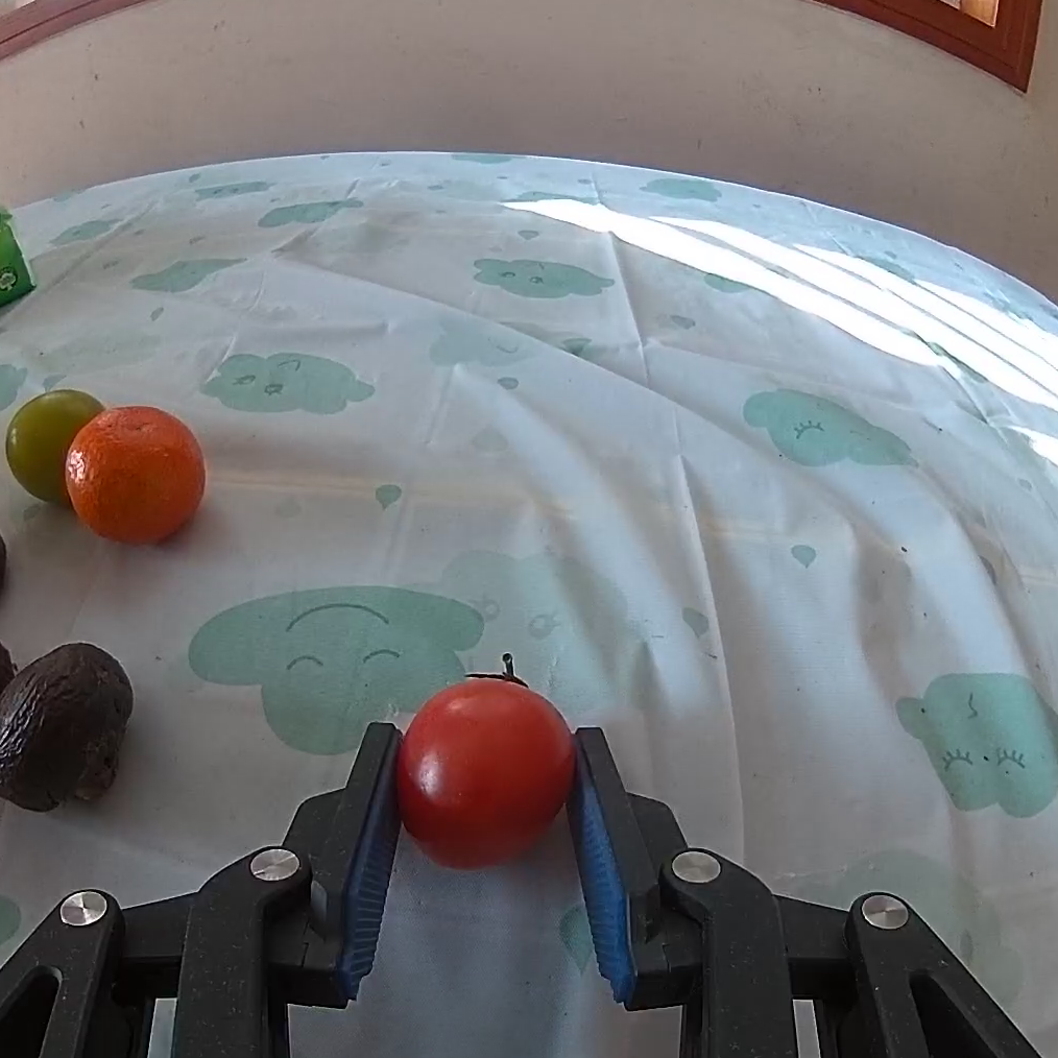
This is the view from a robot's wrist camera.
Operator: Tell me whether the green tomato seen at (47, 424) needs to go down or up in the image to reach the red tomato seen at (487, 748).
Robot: Down
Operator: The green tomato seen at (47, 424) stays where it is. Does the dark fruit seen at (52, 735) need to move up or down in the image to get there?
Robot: Up
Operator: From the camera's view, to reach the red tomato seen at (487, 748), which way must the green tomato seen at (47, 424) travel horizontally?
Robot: Right
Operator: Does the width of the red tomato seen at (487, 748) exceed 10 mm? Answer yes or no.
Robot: Yes
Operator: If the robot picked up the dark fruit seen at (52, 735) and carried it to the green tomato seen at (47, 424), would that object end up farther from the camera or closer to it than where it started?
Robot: Farther
